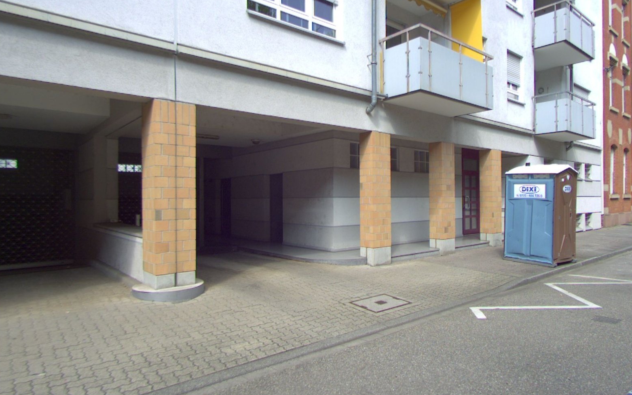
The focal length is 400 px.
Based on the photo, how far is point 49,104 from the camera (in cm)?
736

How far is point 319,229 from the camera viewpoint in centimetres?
1005

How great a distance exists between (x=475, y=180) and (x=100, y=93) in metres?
13.1

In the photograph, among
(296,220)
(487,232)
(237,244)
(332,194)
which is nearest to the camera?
(332,194)

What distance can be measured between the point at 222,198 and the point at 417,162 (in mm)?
6988

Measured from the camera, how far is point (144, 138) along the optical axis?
6030 millimetres

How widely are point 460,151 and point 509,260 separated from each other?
185 inches

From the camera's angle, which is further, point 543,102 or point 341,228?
point 543,102

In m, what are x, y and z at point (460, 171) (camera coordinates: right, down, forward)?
(4.72, -0.82, 13.06)

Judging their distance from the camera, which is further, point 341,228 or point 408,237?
point 408,237

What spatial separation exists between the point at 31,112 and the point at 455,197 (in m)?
11.2

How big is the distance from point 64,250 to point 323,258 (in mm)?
9381

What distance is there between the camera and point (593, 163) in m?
17.5

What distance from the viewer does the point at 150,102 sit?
579cm

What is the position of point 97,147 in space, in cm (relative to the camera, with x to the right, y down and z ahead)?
(-503, -111, 928)

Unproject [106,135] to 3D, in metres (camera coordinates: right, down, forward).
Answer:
(-4.84, -1.39, 9.33)

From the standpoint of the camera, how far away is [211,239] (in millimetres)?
12536

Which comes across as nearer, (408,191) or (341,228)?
(341,228)

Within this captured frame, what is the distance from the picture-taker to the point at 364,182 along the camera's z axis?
870cm

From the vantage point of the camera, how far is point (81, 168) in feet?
34.3

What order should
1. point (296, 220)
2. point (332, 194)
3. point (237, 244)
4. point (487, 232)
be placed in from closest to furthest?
point (332, 194) → point (296, 220) → point (487, 232) → point (237, 244)

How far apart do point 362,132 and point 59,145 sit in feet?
25.8

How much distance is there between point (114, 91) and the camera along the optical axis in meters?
5.40
